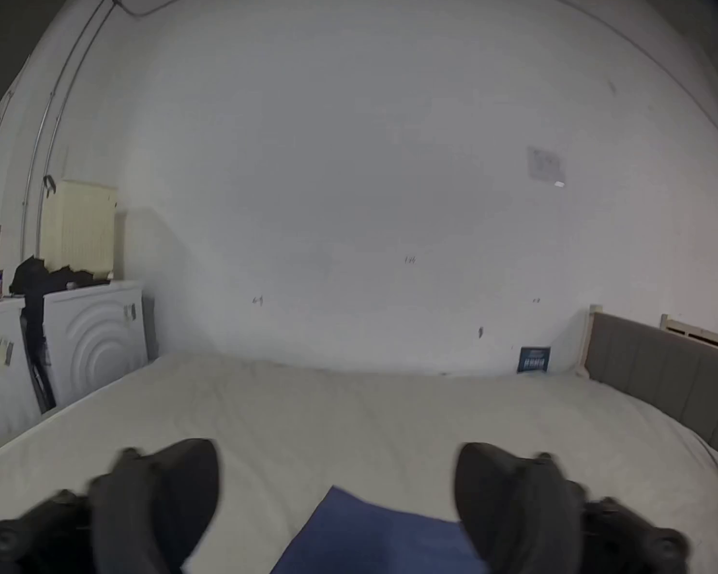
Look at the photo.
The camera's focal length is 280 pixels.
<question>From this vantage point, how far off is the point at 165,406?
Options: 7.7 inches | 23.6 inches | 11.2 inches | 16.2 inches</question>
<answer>23.6 inches</answer>
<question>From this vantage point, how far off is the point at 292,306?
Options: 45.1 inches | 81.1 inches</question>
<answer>45.1 inches</answer>
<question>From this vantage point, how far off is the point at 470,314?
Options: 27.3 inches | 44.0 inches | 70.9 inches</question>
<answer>44.0 inches</answer>
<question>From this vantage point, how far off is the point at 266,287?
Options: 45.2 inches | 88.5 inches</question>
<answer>45.2 inches</answer>
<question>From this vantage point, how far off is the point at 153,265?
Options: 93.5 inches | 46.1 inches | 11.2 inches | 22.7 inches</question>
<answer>46.1 inches</answer>
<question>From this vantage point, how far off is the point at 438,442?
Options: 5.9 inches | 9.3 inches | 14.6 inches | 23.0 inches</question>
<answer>23.0 inches</answer>
